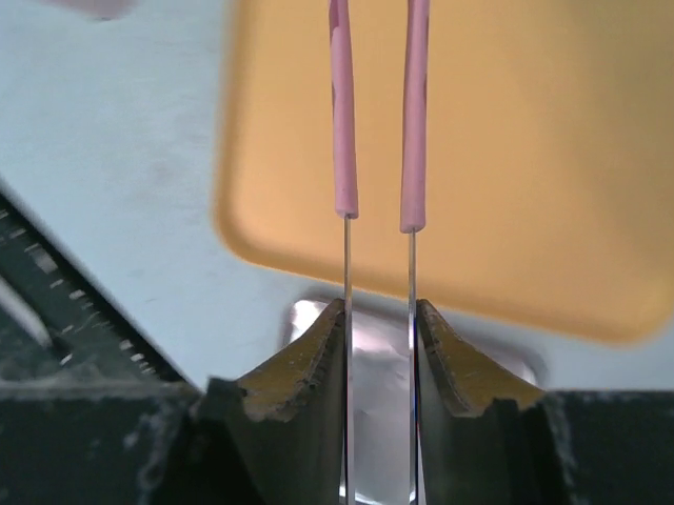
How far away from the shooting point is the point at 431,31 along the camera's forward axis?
26.4cm

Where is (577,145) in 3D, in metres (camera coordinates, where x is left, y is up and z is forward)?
(-0.146, 0.065, 0.262)

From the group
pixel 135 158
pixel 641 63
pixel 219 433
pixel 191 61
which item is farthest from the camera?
pixel 135 158

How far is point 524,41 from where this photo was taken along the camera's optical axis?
25.4cm

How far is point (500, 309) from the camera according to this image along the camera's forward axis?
29.9 centimetres

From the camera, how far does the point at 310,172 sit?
0.305m

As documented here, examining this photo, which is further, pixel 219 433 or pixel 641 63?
pixel 641 63

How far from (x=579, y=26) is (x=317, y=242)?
20.8 centimetres

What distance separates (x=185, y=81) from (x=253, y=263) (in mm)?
128

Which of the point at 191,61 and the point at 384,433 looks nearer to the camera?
the point at 191,61

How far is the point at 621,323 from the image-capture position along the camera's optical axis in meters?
0.283

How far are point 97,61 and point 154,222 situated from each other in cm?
11.3

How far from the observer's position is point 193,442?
3.9 cm

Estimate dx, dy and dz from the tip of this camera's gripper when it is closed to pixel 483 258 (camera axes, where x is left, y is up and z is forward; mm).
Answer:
(-83, 14, 145)

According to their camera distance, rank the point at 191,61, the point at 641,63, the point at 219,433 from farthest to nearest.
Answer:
the point at 191,61 → the point at 641,63 → the point at 219,433

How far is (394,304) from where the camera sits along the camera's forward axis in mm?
317

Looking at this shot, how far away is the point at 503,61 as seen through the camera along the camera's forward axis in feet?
0.851

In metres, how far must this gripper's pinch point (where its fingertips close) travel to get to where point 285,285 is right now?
0.192

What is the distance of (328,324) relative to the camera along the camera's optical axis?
0.119m

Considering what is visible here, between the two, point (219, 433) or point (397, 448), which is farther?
point (397, 448)

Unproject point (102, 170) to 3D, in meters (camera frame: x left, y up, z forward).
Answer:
(0.167, 0.058, 0.341)

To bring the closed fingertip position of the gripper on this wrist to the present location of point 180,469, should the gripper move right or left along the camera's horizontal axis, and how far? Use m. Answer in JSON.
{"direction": "left", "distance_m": 0.027}

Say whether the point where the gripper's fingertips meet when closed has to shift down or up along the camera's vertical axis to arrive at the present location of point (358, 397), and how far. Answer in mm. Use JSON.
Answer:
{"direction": "down", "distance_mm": 92}

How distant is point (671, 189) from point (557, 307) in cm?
10.0

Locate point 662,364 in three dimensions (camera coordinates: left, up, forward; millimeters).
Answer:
(-223, -77, 287)

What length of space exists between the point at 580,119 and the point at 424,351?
226 mm

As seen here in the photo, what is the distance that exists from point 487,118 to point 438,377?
0.227 m
